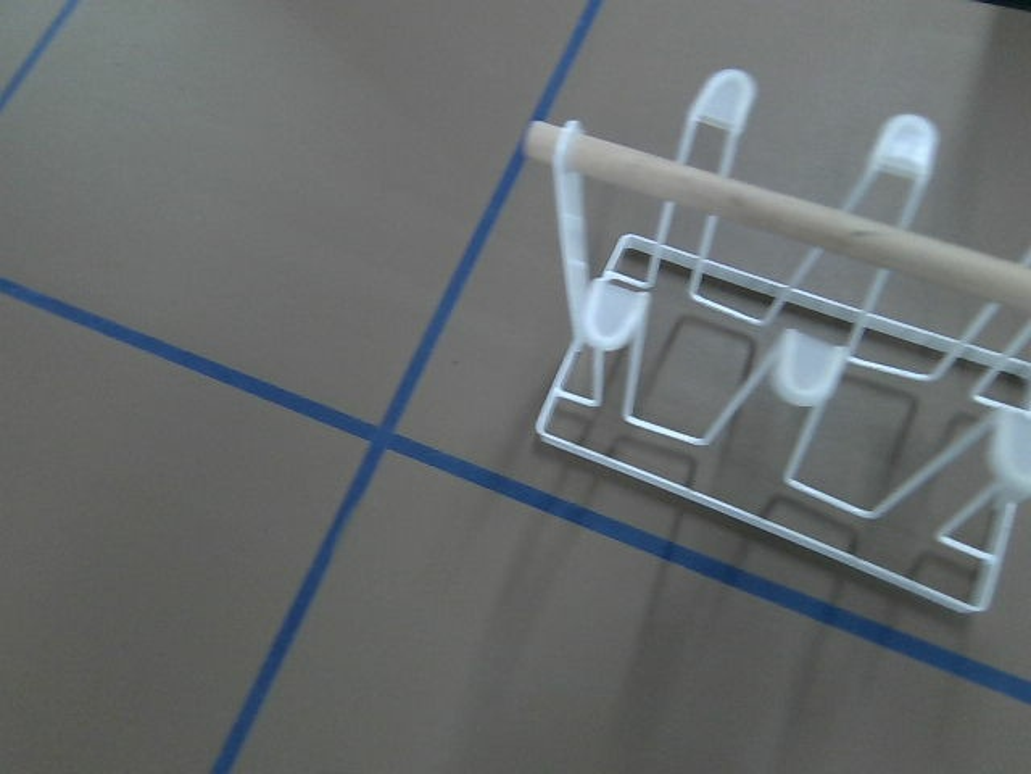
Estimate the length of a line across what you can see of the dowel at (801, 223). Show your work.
Physical size ≈ 1.3 cm
Endpoints: (797, 240), (809, 201)
Size in the image = √((809 - 797)² + (240 - 201)²) = 41 px
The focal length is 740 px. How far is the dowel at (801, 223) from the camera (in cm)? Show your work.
Distance from the camera = focal length · physical size / size in the image = 740 · 1.3 / 41 = 23.5 cm
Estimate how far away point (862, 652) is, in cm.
35.7
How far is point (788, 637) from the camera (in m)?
0.363
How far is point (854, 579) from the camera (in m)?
0.368
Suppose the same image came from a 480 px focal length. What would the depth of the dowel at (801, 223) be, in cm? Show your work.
Distance from the camera = focal length · physical size / size in the image = 480 · 1.3 / 41 = 15.2 cm
